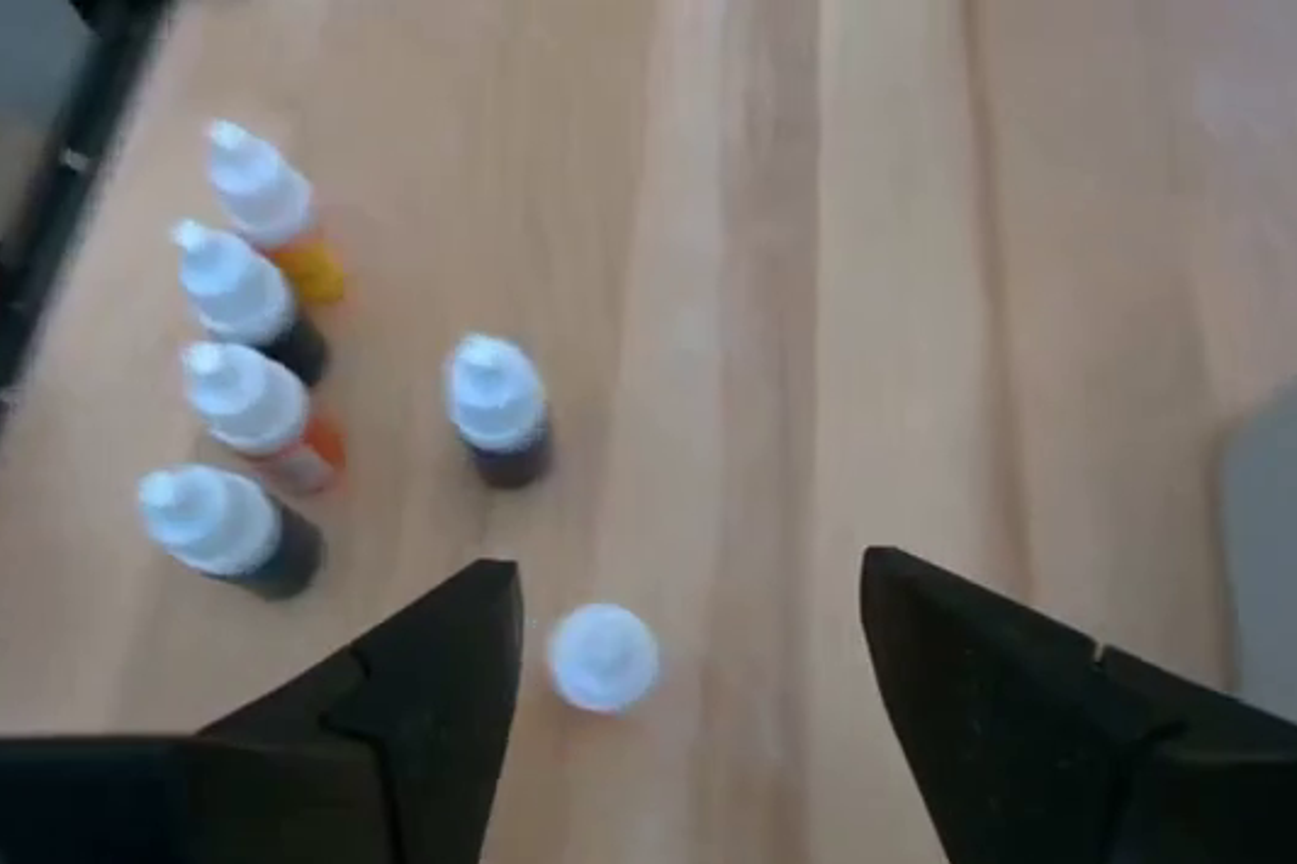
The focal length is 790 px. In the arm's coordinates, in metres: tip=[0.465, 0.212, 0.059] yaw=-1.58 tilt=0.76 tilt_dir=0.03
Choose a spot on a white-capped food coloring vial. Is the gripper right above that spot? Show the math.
White-capped food coloring vial: pixel (602, 658)
Spot straight below the gripper: (679, 644)
Error right in the image ≈ -0.014 m
Error up in the image ≈ -0.008 m
Image right, in the arm's axes = (cos(yaw), sin(yaw)) = (cos(-1.58), sin(-1.58)) = (-0.009, -1.000)
Image up, in the arm's axes = (-sin(yaw), cos(yaw)) = (1.000, -0.009)
Move = error right × image right + error up × image up = -0.014 × (-0.009, -1.000) + (-0.008) × (1.000, -0.009) = (-0.008, 0.014) m
New position = tip + move = (0.465, 0.212) + (-0.008, 0.014) = (0.457, 0.226) m
Distance to move = √((-0.008)² + 0.014²) = 0.016 m
Lined up (within 0.02 m)? 0.016 < 0.02, so yes
